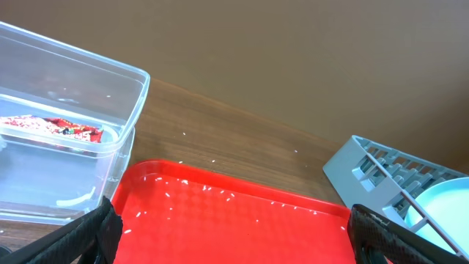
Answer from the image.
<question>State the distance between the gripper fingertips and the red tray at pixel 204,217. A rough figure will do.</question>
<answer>22 cm</answer>
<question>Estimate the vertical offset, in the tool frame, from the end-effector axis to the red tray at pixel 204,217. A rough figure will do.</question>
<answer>15 cm down</answer>
